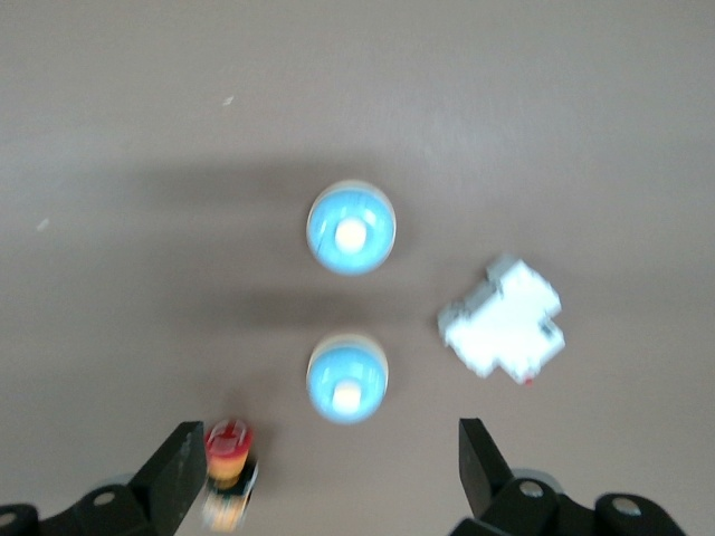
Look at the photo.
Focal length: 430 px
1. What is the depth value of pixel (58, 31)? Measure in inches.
11.3 in
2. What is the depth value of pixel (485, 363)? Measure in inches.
12.1 in
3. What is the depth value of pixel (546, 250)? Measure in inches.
12.7 in
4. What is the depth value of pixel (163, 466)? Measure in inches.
4.7 in
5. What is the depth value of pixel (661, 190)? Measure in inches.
12.2 in
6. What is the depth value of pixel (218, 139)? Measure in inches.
12.0 in
